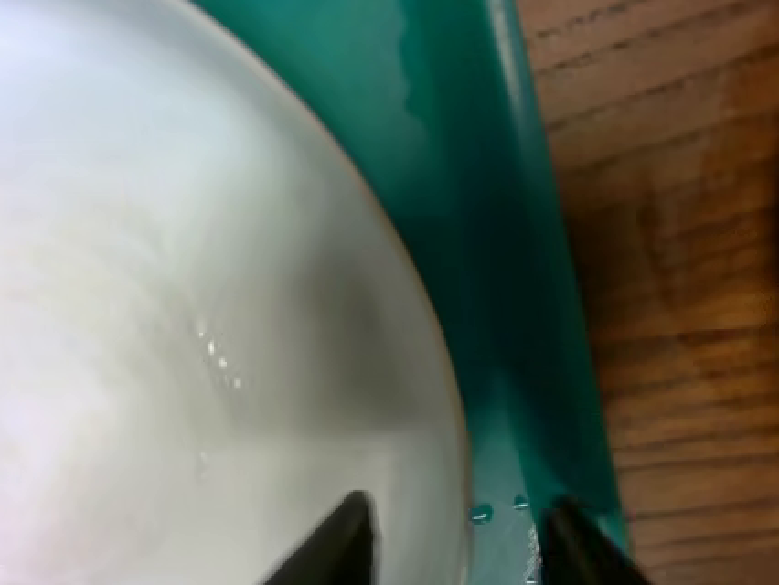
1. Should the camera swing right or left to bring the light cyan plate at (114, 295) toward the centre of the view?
left
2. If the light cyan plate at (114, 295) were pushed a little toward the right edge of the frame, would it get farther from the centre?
no
